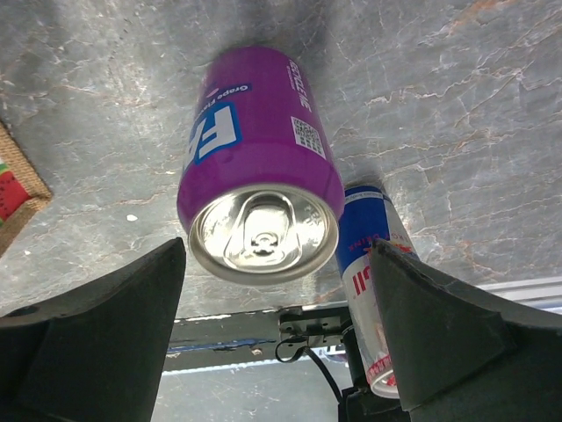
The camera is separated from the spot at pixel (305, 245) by 0.126 meters.
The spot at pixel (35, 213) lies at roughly 0.251 meters from the camera.
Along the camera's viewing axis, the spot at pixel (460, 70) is 0.206 meters out.
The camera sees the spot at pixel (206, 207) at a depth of 0.111 meters.
